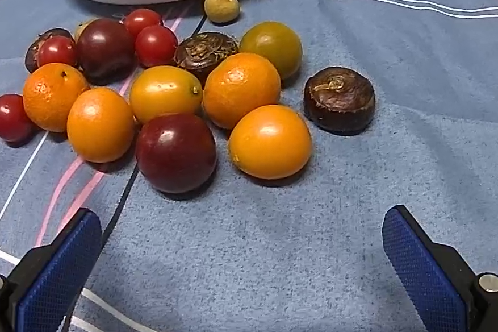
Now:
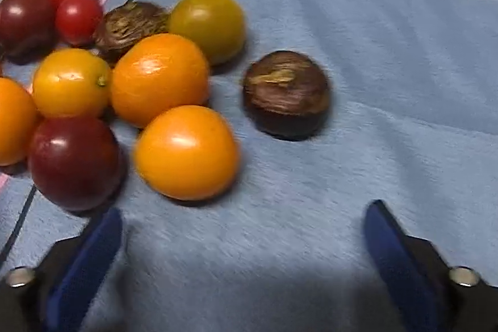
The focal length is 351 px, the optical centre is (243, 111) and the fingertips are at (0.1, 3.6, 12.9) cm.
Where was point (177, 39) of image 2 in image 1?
[256, 56]
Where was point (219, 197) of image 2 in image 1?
[295, 177]
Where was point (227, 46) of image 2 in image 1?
[290, 66]
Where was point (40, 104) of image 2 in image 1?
[138, 109]
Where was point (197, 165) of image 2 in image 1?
[283, 149]
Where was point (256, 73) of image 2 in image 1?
[315, 83]
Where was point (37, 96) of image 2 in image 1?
[135, 103]
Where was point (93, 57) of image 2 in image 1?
[185, 71]
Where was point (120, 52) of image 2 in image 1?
[200, 71]
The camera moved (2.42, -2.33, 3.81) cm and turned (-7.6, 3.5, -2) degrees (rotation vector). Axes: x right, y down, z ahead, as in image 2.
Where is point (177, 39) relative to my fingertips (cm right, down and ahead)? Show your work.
Match in image 1: (256, 56)
Lens distortion: small
Without the rotation = (256, 56) rotated by (7.6, -3.5, 2) degrees = (237, 7)
Parallax in x = 237 - 177 = 60 px
Pixels from centre = 237 - 243 = -6 px
Depth = (focal length · move right - pixels from centre · move ahead) / parallax = (351 · 2.42 - (-6) · 3.81) / 60 = (849.42 - (-22.86)) / 60 = 872.28 / 60 = 14.5 cm
Right of the camera = (x - centre x) · depth / focal length = (177 - 243) · 14.5 / 351 = -2.7 cm
Down from the camera = (y - centre y) · depth / focal length = (39 - 111) · 14.5 / 351 = -3.0 cm
Offset = (right, down, depth) - fingertips = (-2.7, -3.0, 14.5) - (0.1, 3.6, 12.9) = (-2.8, -6.6, 1.6) cm
Between the fingers? no
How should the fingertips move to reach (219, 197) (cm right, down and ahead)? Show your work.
Match in image 1: (295, 177)
Lens distortion: small
Without the rotation = (295, 177) rotated by (7.6, -3.5, 2) degrees = (271, 131)
Parallax in y = 131 - 197 = -66 px
Pixels from centre = 131 - 111 = 20 px
Depth = (focal length · move down - pixels from centre · move ahead) / parallax = (351 · (-2.33) - 20 · 3.81) / (-66) = (-817.83 - 76.2) / (-66) = -894.03 / (-66) = 13.5 cm
Right of the camera = (x - centre x) · depth / focal length = (219 - 243) · 13.5 / 351 = -0.9 cm
Down from the camera = (y - centre y) · depth / focal length = (197 - 111) · 13.5 / 351 = 3.3 cm
Offset = (right, down, depth) - fingertips = (-0.9, 3.3, 13.5) - (0.1, 3.6, 12.9) = (-1.0, -0.3, 0.6) cm
Between the fingers? maybe
